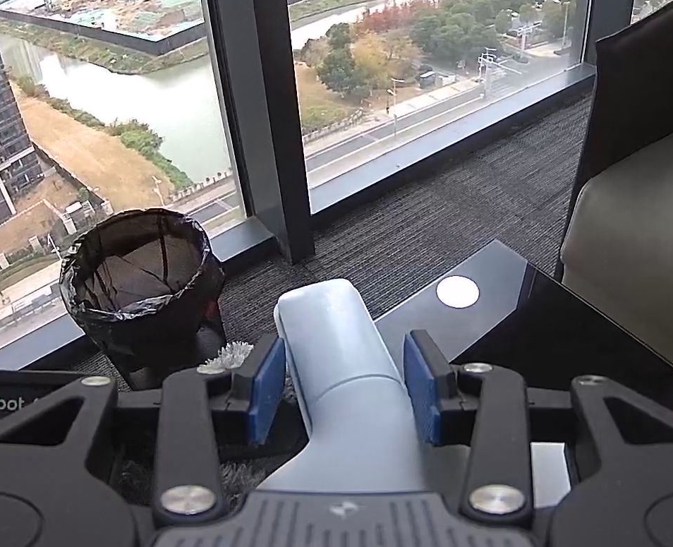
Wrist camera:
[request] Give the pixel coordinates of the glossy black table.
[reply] (595, 335)
